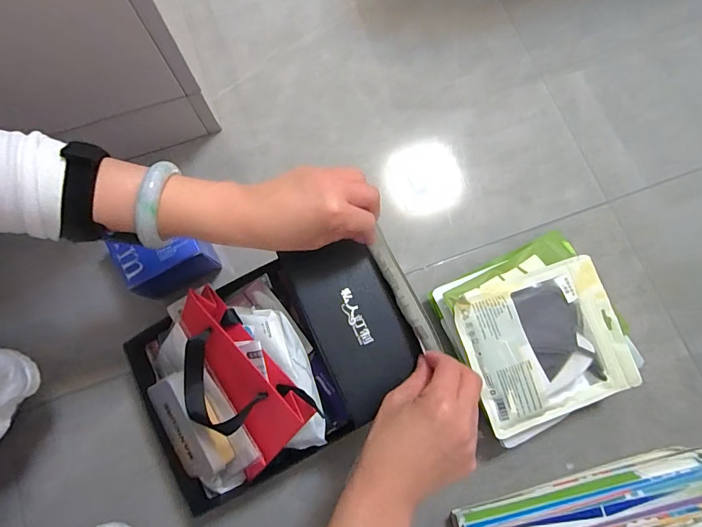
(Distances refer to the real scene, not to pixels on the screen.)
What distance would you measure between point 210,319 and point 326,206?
0.152 metres

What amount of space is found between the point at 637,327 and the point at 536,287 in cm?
18.6

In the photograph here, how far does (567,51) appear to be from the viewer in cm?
58.7

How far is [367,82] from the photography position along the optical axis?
573 millimetres

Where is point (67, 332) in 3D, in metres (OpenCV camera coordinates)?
(-0.356, 0.087, 0.481)

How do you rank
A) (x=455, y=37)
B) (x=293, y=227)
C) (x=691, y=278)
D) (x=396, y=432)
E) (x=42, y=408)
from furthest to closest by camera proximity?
(x=455, y=37)
(x=691, y=278)
(x=42, y=408)
(x=293, y=227)
(x=396, y=432)

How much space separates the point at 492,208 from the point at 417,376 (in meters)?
0.304

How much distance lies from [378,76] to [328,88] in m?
0.080

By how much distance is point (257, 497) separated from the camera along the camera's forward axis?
44.0cm

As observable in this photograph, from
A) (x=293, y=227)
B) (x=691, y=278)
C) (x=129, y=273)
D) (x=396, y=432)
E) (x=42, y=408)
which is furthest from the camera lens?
(x=691, y=278)

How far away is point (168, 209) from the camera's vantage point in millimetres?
296

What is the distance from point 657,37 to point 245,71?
2.019ft

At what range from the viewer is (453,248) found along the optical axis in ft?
1.727

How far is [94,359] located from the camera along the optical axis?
48.2cm

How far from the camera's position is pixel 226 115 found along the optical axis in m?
0.554

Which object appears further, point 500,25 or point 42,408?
point 500,25

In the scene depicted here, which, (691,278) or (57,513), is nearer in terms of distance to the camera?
(57,513)

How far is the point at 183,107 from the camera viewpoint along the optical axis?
47.9cm

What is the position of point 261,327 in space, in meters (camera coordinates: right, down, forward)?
(-0.086, 0.062, 0.369)

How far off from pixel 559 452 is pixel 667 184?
0.407 meters

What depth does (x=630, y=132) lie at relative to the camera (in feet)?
1.859

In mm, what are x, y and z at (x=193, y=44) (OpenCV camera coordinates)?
(-240, -334, 585)

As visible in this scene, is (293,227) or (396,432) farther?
(293,227)
